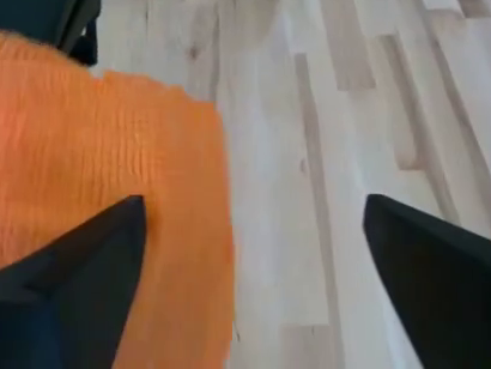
Input: Say the move that gets the fingers lined up with the orange cloth at (59, 140).
Output: Move 0.057 meters left and 0.020 meters up to align with the orange cloth at (59, 140).
Input: 0.02 meters forward along the gripper axis — would that still leave it short of the orange cloth at (59, 140)?
Output: No
